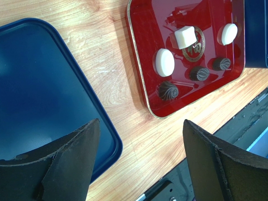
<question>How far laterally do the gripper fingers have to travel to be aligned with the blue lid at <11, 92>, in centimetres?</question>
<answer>Left 12cm.</answer>
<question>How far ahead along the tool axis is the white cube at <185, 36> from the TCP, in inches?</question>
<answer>About 6in.</answer>
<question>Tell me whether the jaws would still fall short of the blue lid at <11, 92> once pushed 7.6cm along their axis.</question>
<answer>No.</answer>
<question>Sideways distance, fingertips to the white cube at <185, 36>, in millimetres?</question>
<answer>Right 61mm.</answer>
